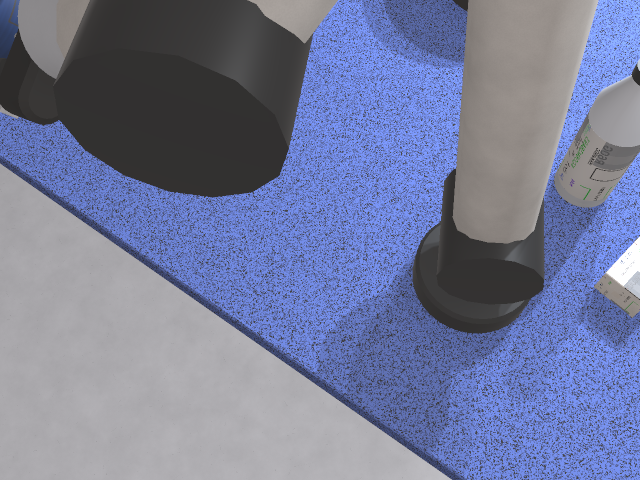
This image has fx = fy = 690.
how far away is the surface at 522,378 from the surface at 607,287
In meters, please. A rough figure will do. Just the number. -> 0.14
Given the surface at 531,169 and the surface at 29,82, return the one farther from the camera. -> surface at 531,169
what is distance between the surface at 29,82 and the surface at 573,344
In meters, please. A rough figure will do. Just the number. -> 0.58
